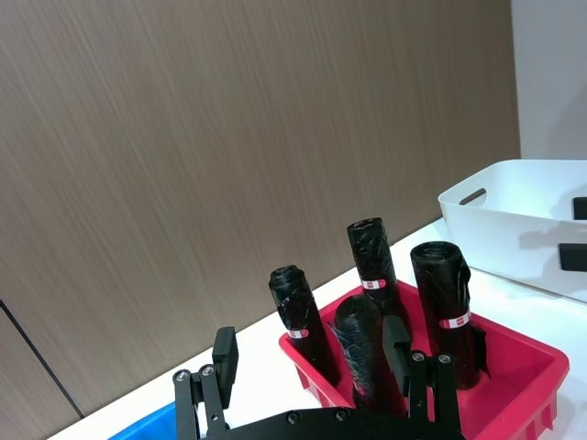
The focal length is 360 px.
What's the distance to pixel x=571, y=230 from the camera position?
Close to 40.3 centimetres.

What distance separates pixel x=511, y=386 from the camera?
Somewhere near 35.6 centimetres.

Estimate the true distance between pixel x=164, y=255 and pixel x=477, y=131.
roughly 66.6 centimetres

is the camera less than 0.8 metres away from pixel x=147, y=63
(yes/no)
yes

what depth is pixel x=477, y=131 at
It's 76.2 centimetres away.

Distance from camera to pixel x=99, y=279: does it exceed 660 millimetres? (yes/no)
no

